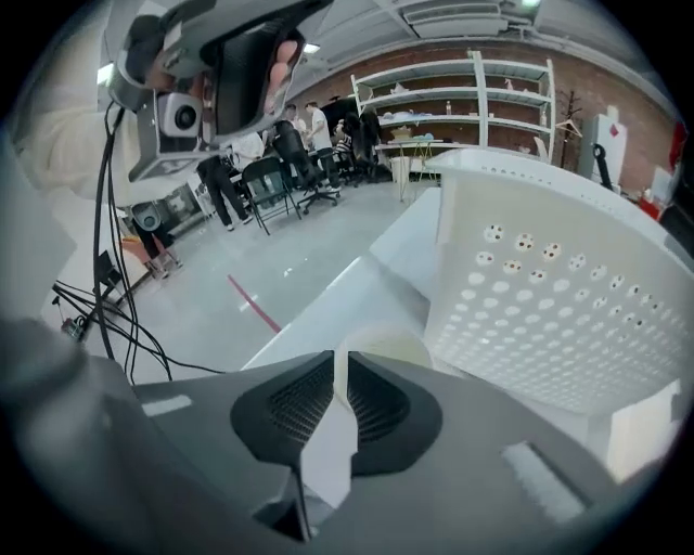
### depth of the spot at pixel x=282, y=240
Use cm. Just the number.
162

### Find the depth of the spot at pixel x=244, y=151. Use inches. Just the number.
80

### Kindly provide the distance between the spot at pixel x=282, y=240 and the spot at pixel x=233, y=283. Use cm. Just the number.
65

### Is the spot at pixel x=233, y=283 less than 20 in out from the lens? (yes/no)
no

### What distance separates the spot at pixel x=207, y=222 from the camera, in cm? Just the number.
348

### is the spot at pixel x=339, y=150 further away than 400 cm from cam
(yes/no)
no

